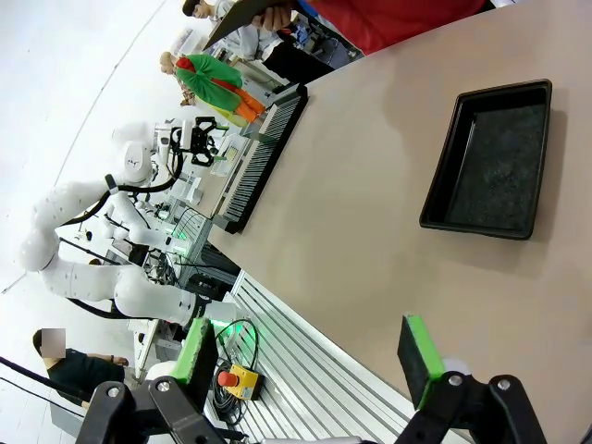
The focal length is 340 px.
Input: What's the range from the camera to the spot at 567,103? Use centimetres.
Output: 26 centimeters
Input: Is the spot at 101,138 farther from the camera than the spot at 258,265? (Y/N)
Output: Y
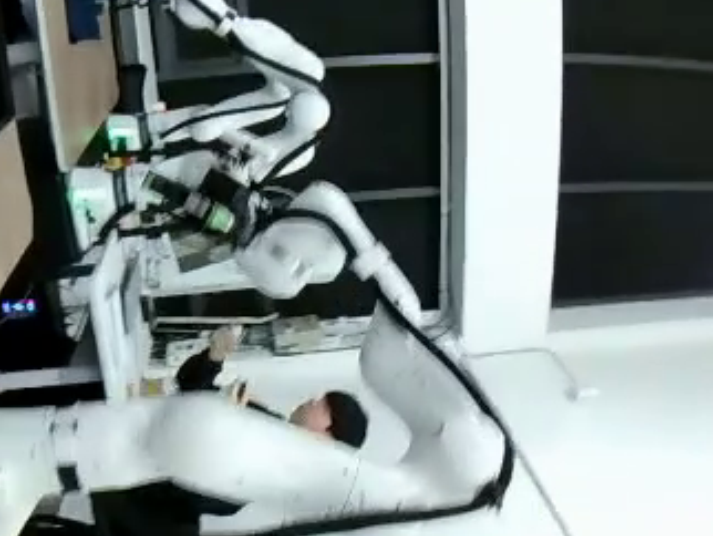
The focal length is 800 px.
Input: What's the range from the camera to the spot at 703,129? Use centimetres.
Output: 539 centimeters
Input: Is the spot at 572,21 farther from the camera than the spot at 610,479? (Y/N)
Output: Y
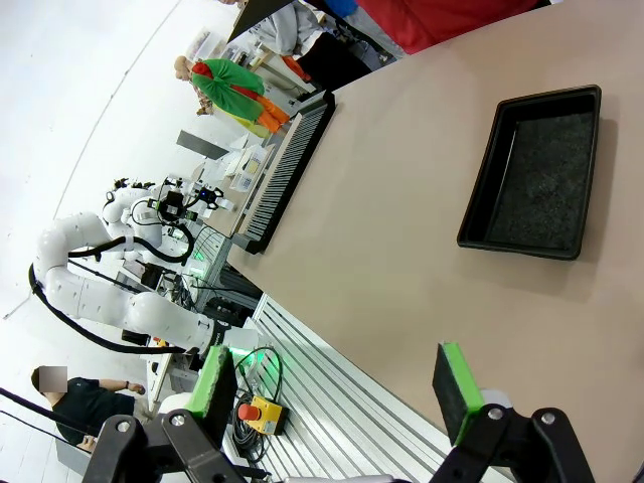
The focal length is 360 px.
Input: What's the range from the camera to the spot at 58,74? Use centimetres.
Output: 389 centimeters
Input: Is the spot at 114,64 farther from the camera than the spot at 606,251? (Y/N)
Output: Y
